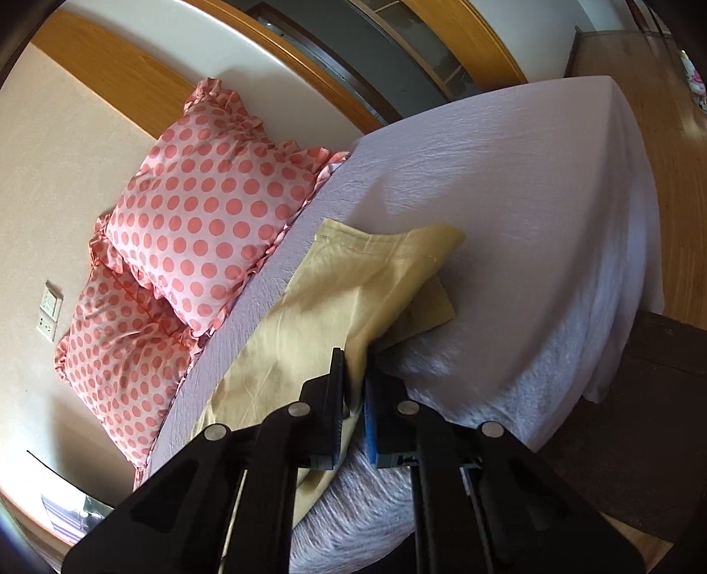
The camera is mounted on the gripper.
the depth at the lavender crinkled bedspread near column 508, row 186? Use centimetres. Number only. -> 12.7
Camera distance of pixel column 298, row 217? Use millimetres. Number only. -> 450
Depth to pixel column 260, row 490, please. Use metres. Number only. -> 0.046
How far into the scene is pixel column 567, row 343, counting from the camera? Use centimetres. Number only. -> 6.8
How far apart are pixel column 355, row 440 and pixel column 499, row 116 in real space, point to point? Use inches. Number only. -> 10.0
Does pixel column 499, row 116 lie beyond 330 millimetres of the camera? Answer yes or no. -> No
